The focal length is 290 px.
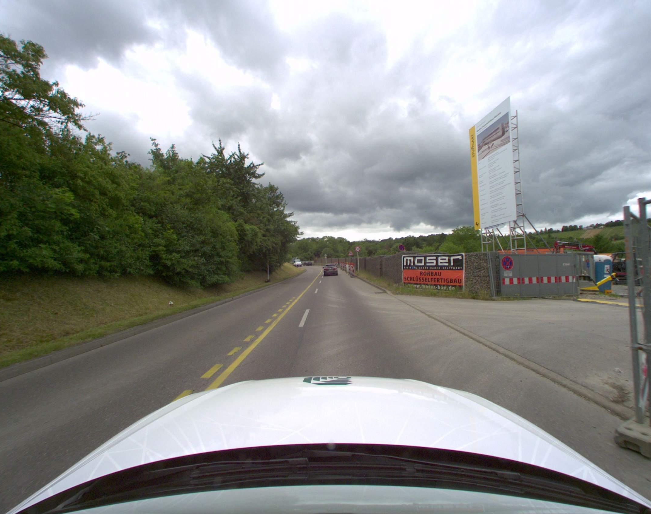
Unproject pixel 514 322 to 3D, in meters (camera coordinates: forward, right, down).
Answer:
(7.18, 4.62, 1.59)

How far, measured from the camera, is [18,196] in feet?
23.3

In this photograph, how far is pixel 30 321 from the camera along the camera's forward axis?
6.38 m

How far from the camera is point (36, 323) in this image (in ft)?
21.0

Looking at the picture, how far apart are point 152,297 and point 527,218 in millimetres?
15797

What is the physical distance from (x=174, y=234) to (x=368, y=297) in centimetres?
922

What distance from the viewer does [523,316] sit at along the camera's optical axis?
808 centimetres

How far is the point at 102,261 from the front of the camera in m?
9.59

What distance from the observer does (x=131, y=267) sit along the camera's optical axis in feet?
35.2

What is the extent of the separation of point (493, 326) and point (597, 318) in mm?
3142

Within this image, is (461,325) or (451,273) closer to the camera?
(461,325)

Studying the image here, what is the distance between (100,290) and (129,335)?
149 inches

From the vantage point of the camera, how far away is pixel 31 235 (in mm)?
6902

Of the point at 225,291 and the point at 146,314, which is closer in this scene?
the point at 146,314

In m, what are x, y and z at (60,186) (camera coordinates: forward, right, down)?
(8.60, -7.76, -2.01)

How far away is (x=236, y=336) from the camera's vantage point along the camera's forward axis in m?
6.46

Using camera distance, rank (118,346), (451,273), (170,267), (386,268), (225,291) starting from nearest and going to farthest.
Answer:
(118,346) → (170,267) → (451,273) → (225,291) → (386,268)

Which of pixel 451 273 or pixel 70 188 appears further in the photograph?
pixel 451 273

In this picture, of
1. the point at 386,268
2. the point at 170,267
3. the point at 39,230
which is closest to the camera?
the point at 39,230

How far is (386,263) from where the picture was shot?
20344mm

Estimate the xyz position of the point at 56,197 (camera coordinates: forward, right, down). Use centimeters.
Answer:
(749, -686, -148)

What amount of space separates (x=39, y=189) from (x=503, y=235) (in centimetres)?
1802

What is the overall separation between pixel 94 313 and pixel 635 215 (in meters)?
10.9
